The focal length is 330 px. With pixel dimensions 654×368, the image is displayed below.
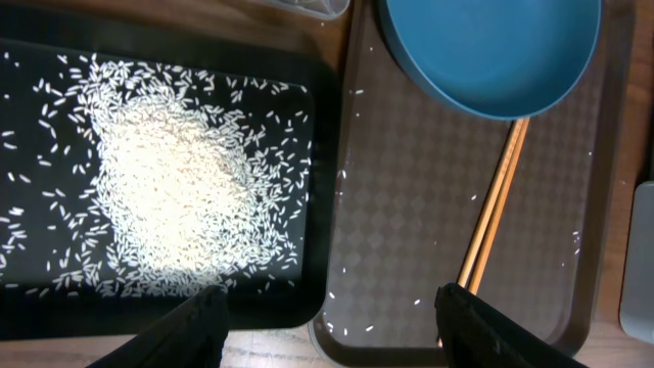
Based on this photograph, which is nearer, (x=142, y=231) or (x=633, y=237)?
(x=142, y=231)

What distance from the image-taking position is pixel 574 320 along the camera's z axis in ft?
1.118

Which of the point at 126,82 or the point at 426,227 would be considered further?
the point at 426,227

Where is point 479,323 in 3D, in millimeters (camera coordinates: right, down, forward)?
(32, 30, 71)

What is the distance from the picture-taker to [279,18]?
25.6cm

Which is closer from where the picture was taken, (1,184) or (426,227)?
(1,184)

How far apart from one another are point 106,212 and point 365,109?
205 mm

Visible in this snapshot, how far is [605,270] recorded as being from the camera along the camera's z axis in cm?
35.9

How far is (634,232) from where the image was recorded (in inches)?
14.31

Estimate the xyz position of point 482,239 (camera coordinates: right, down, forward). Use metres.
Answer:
(0.144, 0.052, 0.310)

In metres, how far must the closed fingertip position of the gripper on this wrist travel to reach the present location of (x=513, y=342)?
0.049

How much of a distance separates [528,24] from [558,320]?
297 mm

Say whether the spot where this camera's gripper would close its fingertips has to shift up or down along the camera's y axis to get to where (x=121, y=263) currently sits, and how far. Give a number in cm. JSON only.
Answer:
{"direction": "down", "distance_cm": 2.1}

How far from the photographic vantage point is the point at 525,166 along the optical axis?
0.322m

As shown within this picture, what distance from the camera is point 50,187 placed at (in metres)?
0.216

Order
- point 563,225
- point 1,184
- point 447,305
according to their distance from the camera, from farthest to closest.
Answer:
point 563,225
point 1,184
point 447,305

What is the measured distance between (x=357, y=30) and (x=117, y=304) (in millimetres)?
272

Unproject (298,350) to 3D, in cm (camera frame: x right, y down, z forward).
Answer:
(-2.5, 13.4, 26.9)

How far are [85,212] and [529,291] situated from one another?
39.0cm

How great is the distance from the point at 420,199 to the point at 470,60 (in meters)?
0.135

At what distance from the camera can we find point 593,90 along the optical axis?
0.344 meters

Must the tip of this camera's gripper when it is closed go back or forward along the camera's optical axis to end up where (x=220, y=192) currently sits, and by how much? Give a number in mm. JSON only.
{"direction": "forward", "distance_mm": 150}

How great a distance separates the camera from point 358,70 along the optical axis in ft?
0.892

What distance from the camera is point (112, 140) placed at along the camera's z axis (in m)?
0.225

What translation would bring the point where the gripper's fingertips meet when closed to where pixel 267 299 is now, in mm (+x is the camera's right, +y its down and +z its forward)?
(-47, 55, 161)

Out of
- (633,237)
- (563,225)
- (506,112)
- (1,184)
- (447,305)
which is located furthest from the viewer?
(633,237)

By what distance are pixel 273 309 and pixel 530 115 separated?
25.2cm
